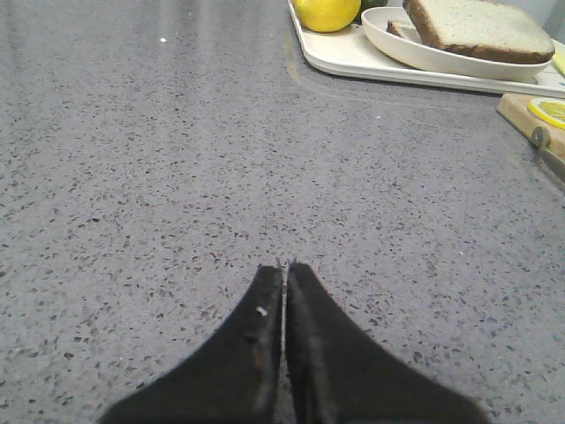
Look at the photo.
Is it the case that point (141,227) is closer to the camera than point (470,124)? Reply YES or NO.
YES

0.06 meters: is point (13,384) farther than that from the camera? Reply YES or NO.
YES

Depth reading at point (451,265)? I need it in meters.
0.202 meters

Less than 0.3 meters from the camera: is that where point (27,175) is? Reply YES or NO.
YES

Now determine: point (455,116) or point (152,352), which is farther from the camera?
Point (455,116)

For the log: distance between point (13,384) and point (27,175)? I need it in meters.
0.114 meters

